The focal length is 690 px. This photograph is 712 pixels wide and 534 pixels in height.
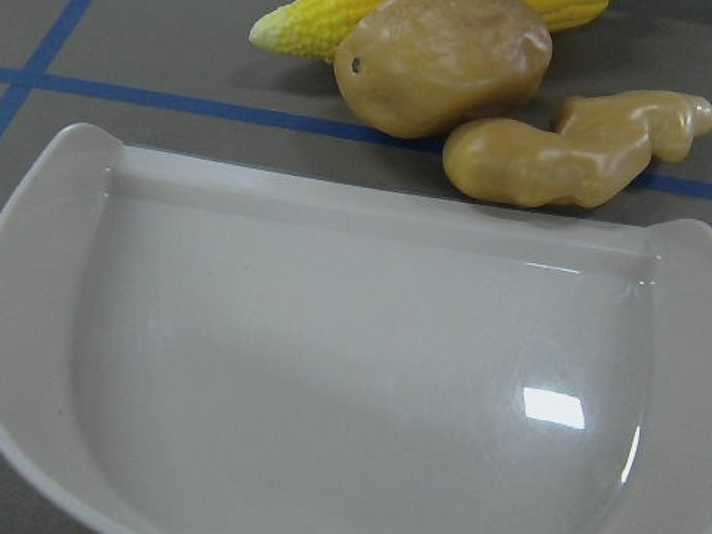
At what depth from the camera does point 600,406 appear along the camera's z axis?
0.23 metres

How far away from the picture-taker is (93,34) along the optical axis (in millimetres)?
327

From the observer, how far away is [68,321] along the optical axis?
0.762ft

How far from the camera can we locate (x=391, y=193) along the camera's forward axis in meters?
0.28

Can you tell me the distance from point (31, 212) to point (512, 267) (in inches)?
6.89

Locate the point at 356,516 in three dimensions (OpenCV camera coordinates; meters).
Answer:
(0.000, 0.073, 0.203)

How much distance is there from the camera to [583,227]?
0.894ft

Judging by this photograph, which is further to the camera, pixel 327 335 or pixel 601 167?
pixel 601 167

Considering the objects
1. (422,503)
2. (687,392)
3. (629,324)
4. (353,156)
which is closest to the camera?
(422,503)

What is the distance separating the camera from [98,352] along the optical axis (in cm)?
22.7

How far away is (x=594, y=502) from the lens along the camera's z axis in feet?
0.70

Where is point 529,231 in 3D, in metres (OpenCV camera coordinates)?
(0.067, -0.014, 0.268)

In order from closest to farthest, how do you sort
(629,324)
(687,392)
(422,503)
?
(422,503) < (687,392) < (629,324)

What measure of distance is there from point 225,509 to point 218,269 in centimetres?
8.6

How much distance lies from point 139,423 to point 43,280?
0.201 feet

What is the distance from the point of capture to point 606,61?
1.149ft

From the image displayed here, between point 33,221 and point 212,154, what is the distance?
7.8 cm

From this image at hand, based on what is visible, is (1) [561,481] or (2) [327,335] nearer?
(1) [561,481]

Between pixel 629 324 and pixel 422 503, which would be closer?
pixel 422 503

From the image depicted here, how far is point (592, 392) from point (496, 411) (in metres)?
0.04

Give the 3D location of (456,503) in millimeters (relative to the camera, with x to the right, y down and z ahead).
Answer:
(30, 71, 208)

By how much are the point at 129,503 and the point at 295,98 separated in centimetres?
18.8

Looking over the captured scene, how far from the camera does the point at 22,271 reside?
228 mm
